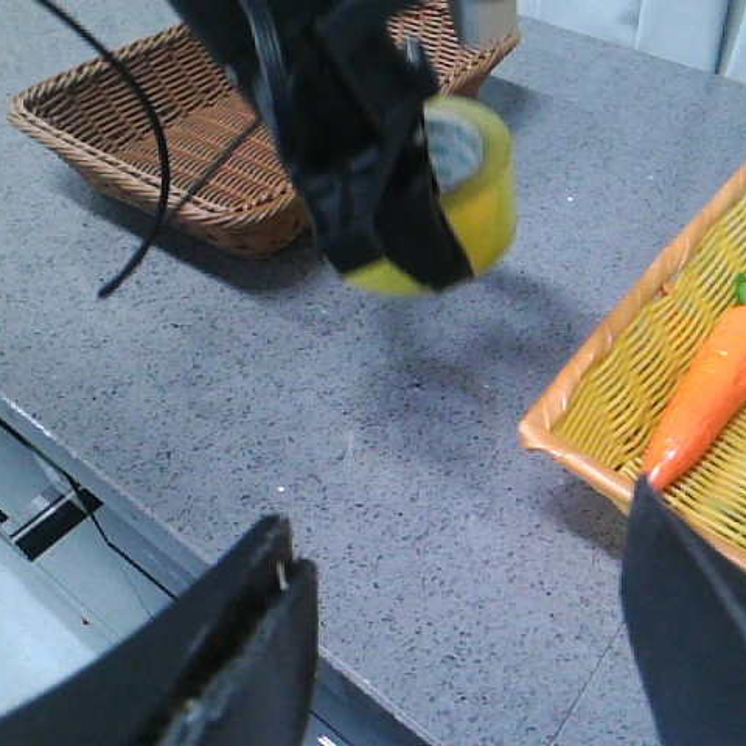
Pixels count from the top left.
Operator: Which direction, left or right, is a sideways-moving arm going if it passes over the tape located at (x=470, y=139) before the toy carrot located at (x=735, y=361)?
Robot: Right
Operator: With x increasing toward the image's left edge, which of the toy carrot located at (x=735, y=361) or the tape located at (x=470, y=139) has the smaller x?
Robot: The toy carrot
